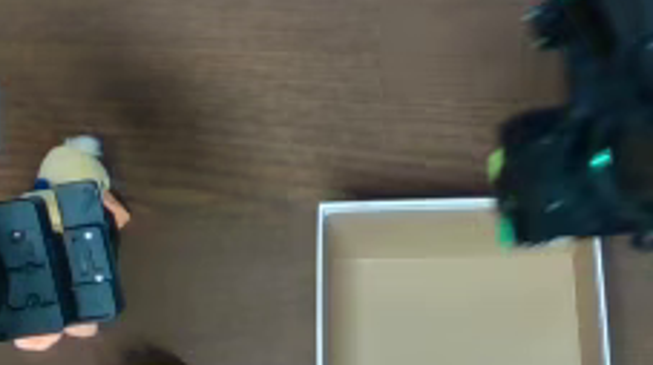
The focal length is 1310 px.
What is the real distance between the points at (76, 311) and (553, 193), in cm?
24.0
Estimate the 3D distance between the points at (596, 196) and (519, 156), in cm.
5.2
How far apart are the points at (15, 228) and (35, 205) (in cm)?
1.5
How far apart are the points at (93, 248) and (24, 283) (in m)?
0.04
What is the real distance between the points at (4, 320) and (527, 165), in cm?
26.2
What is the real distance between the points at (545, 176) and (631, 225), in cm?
5.2
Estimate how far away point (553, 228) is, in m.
0.65
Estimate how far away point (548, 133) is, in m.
0.65
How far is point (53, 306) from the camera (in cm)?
60.8
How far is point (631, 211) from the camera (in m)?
0.63
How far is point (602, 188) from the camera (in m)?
0.63
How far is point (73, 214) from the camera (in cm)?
62.4
